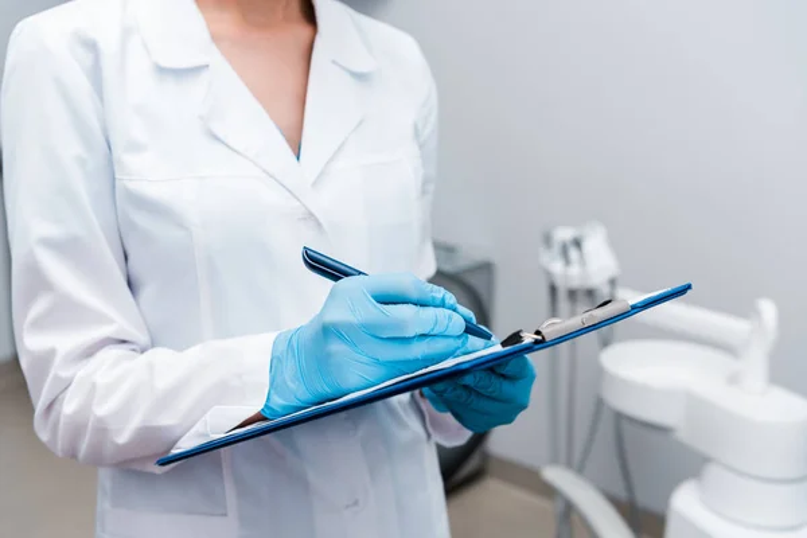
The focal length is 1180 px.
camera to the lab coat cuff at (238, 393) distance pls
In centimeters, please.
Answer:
71.4
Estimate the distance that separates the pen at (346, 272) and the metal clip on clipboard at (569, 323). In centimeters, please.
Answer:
13.7
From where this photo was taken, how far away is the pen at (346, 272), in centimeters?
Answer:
67.9
